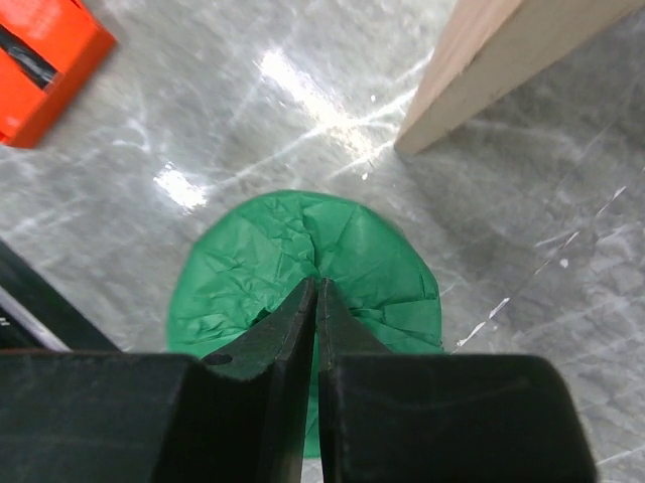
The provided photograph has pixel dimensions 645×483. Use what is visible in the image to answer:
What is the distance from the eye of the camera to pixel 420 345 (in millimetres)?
148

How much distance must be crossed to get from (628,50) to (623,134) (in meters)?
0.051

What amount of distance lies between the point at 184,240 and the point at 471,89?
0.698 feet

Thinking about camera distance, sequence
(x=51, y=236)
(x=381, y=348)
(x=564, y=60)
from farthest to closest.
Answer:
(x=51, y=236) > (x=564, y=60) > (x=381, y=348)

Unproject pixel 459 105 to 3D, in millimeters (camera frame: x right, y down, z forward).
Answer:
(42, -44, 129)

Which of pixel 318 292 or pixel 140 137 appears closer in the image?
pixel 318 292

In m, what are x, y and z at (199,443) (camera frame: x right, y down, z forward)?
(-0.014, 0.021, 0.041)

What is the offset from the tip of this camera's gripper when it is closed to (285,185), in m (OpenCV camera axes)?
(-0.024, -0.054, 0.112)

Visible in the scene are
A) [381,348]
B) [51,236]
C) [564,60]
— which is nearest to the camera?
[381,348]

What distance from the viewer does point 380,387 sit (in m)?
0.032

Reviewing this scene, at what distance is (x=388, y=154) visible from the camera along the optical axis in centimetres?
25.7

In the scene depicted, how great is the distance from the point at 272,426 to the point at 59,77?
0.270m

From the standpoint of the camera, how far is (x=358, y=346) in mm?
84

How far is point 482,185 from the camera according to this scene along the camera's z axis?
0.840 feet

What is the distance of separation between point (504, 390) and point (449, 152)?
0.242 meters

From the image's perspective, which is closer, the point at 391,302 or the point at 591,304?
the point at 391,302

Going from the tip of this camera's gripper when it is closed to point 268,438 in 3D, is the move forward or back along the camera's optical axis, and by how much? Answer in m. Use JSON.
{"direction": "back", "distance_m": 0.087}

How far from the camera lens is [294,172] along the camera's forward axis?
0.853ft

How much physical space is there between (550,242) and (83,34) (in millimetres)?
323

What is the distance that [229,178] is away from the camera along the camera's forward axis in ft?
0.860

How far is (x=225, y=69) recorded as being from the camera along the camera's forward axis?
0.839ft

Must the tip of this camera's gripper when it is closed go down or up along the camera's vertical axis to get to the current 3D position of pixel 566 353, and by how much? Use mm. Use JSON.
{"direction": "down", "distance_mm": 58}

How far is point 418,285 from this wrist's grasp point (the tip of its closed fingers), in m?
0.039

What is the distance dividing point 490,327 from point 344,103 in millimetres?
177

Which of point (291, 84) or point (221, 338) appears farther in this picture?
point (291, 84)

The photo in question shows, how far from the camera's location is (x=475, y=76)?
0.104m

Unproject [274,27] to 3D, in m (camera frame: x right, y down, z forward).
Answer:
(-0.036, -0.136, 0.252)
